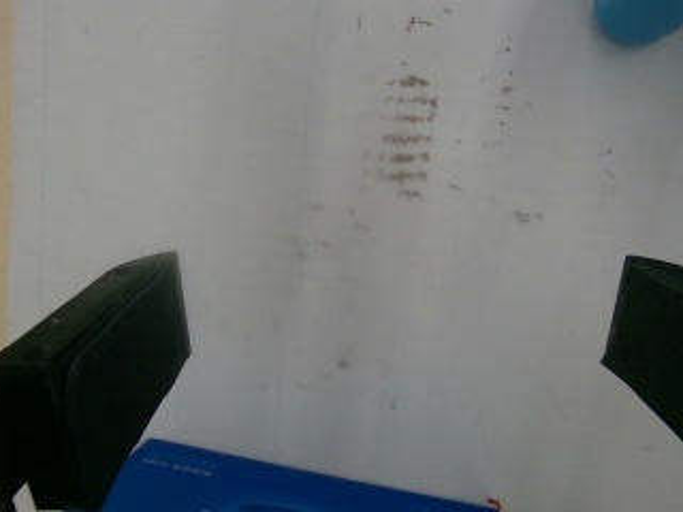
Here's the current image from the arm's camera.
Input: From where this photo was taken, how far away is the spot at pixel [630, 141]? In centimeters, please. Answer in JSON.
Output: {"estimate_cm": 26.0}
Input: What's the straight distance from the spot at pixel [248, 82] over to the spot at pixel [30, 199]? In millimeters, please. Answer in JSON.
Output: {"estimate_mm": 173}
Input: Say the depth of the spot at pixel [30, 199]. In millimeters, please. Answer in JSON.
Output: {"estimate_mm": 319}
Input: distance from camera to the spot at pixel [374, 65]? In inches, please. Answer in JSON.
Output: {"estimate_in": 10.9}
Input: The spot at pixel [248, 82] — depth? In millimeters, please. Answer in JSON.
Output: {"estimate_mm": 288}
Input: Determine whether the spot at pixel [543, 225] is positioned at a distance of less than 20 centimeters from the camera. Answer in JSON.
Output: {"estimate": false}
